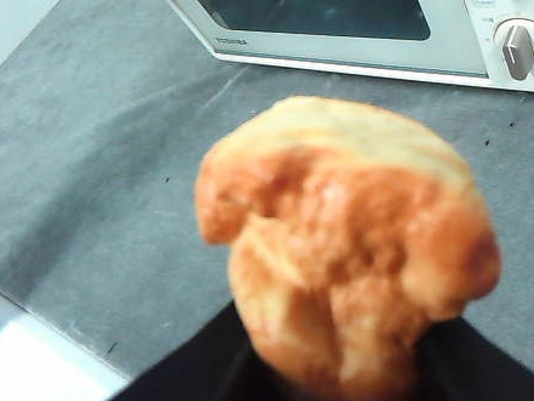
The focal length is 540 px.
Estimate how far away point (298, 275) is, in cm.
7.8
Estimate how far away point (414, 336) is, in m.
0.081
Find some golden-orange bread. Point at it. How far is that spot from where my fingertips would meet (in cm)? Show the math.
Where the fingertips would meet: pixel (338, 274), depth: about 12.3 cm
Golden-orange bread: pixel (352, 215), depth: about 7.7 cm
Ahead = object depth - fingertip depth = 7.7 - 12.3 = -4.6 cm
Right of the fingertips: about 0.2 cm
Down from the fingertips: about -2.0 cm
Distance = sqrt(ahead^2 + right^2 + down^2) = sqrt((-4.6)^2 + 0.2^2 + (-2.0)^2) = 5.0 cm
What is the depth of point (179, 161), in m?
0.536
